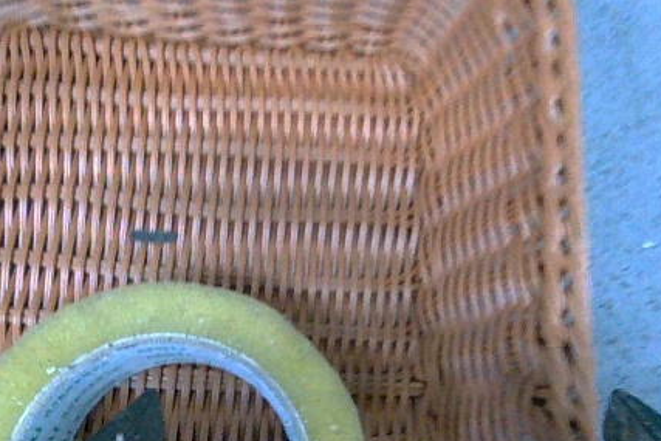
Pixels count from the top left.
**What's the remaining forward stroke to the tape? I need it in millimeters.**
40 mm ahead.

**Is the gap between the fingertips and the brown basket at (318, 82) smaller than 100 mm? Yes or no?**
No

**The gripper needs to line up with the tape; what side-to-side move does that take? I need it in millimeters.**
Approximately 85 mm left.

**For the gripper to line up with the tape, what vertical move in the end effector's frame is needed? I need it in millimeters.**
Should be 43 mm down.

